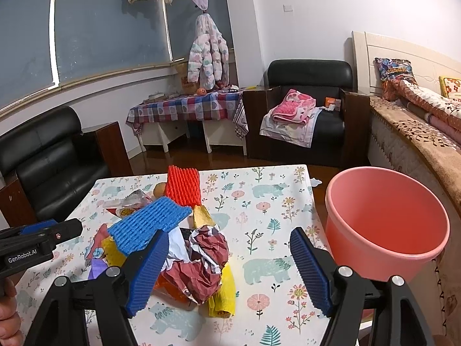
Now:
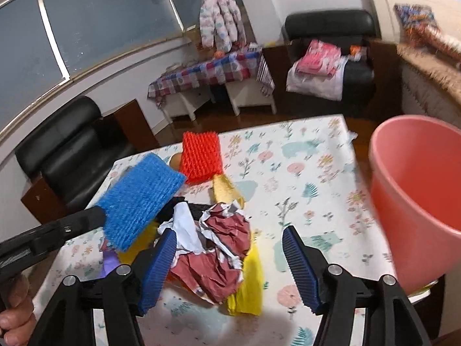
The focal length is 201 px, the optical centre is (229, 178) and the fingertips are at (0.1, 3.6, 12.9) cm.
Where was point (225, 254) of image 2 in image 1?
[209, 263]
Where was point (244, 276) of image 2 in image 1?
[222, 283]
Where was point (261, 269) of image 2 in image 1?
[233, 281]
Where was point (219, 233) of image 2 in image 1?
[204, 248]
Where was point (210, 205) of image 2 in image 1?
[192, 229]
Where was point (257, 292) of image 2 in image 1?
[231, 298]
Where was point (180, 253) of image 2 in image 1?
[174, 260]
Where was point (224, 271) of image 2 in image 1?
[209, 275]
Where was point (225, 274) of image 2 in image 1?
[210, 277]
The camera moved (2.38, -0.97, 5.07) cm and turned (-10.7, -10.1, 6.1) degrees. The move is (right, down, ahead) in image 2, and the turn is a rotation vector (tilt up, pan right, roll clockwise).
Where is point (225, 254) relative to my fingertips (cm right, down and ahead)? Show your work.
Same point in image 1: (209, 263)
Lens distortion: too large to triangulate
Estimated depth ≈ 14.1 cm
Right of the camera ≈ -0.3 cm
Down from the camera ≈ 5.6 cm
Offset = (right, down, depth) - fingertips = (-0.3, 5.6, 14.1) - (0.1, 3.6, 12.9) = (-0.4, 2.0, 1.2) cm
Would the fingertips close on that exact spot? no
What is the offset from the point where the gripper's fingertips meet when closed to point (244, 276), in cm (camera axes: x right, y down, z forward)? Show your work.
Same point in image 1: (222, 283)
Lens distortion: too large to triangulate
Estimated depth ≈ 15.1 cm
Right of the camera ≈ 1.3 cm
Down from the camera ≈ 8.1 cm
Offset = (right, down, depth) - fingertips = (1.3, 8.1, 15.1) - (0.1, 3.6, 12.9) = (1.2, 4.5, 2.2) cm
Would the fingertips close on that exact spot? no
